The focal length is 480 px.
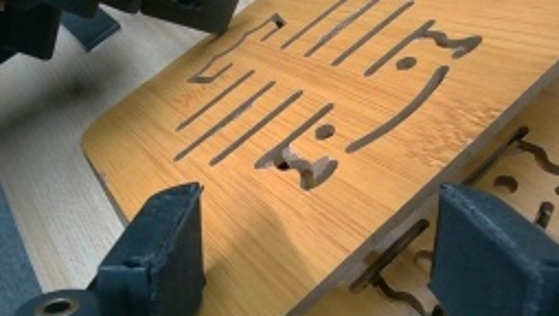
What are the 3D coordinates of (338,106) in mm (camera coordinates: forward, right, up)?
(133, 16, 14)

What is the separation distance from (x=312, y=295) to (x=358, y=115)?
0.053 m

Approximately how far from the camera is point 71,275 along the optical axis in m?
0.161

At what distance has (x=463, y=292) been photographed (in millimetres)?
83

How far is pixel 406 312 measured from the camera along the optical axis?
11.6 cm

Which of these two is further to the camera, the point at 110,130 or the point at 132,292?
the point at 110,130

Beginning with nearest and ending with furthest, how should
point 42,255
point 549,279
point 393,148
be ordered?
point 549,279
point 393,148
point 42,255

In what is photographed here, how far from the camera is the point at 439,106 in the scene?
11.6 cm

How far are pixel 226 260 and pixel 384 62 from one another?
7.2 cm

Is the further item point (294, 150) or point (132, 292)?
point (294, 150)

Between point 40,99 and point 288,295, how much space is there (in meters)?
0.185

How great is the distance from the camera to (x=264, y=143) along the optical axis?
0.444 ft

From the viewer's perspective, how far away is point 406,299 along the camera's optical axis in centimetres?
11.8

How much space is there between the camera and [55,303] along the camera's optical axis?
2.53 inches

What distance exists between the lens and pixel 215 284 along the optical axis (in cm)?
10.4

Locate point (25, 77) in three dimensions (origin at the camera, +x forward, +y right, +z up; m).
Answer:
(0.242, -0.128, 0.040)

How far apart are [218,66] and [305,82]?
4.9 centimetres

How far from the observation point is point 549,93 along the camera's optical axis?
143 millimetres

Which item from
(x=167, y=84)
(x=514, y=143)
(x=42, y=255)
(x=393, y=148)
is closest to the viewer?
(x=393, y=148)

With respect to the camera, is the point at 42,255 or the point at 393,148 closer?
the point at 393,148

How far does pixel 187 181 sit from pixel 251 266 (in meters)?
0.044

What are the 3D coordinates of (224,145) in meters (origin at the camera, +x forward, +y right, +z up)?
(0.144, -0.016, 0.003)

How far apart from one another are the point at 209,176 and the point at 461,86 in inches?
2.79
